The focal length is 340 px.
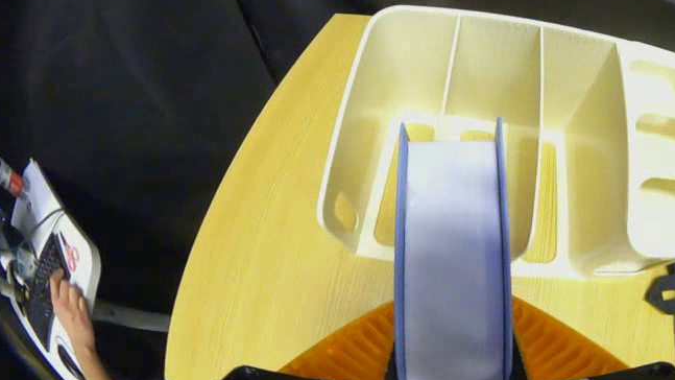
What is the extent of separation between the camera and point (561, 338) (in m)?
0.085

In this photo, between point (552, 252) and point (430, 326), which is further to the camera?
point (552, 252)

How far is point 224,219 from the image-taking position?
0.433 meters

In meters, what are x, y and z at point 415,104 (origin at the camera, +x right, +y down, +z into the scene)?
(0.093, -0.120, 0.388)

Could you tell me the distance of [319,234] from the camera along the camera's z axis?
0.392 meters

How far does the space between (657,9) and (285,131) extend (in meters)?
0.584

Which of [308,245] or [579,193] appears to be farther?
[308,245]

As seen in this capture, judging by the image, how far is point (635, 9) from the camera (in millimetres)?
248

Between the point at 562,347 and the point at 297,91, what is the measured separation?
1.612 ft

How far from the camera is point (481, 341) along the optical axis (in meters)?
0.099

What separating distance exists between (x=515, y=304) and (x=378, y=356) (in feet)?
0.210

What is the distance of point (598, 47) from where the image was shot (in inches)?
8.19

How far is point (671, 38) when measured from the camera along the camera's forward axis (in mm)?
247

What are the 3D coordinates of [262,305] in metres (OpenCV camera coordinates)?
(-0.100, 0.154, 0.373)

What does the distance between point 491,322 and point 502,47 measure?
0.284 metres

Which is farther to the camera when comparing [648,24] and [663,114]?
[648,24]

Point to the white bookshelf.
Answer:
(523, 139)

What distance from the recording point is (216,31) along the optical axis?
610 mm
